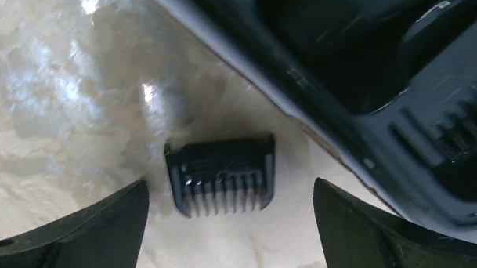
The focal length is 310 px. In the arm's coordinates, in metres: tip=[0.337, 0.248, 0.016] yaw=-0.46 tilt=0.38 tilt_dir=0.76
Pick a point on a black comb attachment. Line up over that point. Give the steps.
Black comb attachment: at (218, 177)
Going straight down, the gripper lands at: (229, 184)
Error right in the image ≈ -0.005 m
Error up in the image ≈ 0.009 m
Image right, in the arm's axes = (cos(yaw), sin(yaw)) = (cos(-0.46), sin(-0.46)) = (0.896, -0.444)
Image up, in the arm's axes = (-sin(yaw), cos(yaw)) = (0.444, 0.896)
Move = error right × image right + error up × image up = -0.005 × (0.896, -0.444) + 0.009 × (0.444, 0.896) = (0.000, 0.010) m
Goal = tip + move = (0.337, 0.248) + (0.000, 0.010) = (0.337, 0.258) m
Length of the move = √(0.000² + 0.010²) = 0.010 m
Lined up before the move (within 0.02 m)? 0.010 < 0.02, so yes
